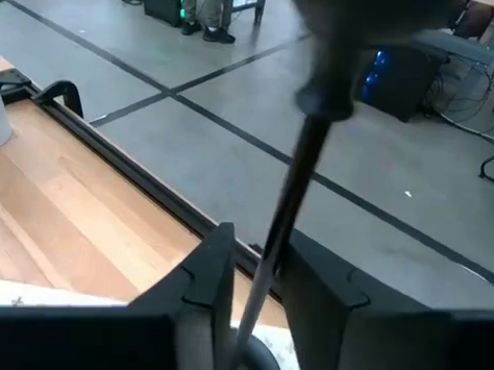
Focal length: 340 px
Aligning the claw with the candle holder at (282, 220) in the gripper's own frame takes 0.4 cm right and 1.5 cm up.
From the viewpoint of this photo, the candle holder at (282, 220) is 8.9 cm away.
